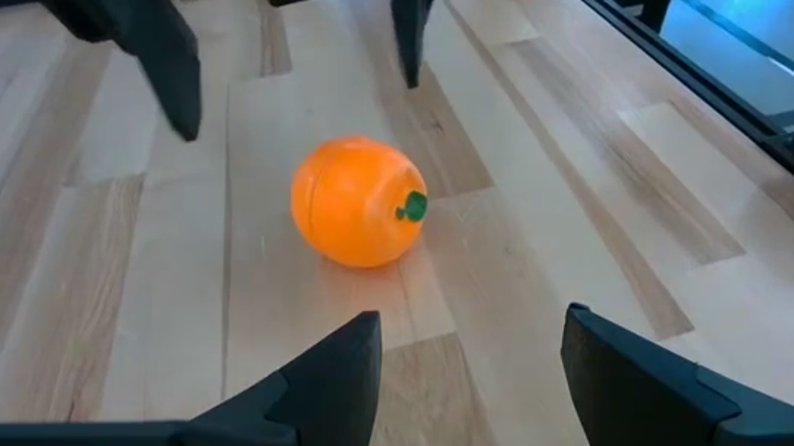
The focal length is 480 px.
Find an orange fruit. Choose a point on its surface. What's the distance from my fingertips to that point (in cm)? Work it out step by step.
Where the fingertips would meet: at (468, 330), depth ≈ 11.0 cm
Orange fruit: at (358, 188), depth ≈ 18.3 cm
Ahead = object depth − fingertip depth = 18.3 − 11.0 = 7.3 cm
Right of the fingertips ≈ -3.5 cm
Down from the fingertips ≈ -4.2 cm
Straight-line distance = √(ahead² + right² + down²) = √(7.3² + (-3.5)² + (-4.2)²) = 9.1 cm
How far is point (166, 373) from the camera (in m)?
0.185
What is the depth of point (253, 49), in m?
0.362
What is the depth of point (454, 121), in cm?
28.6
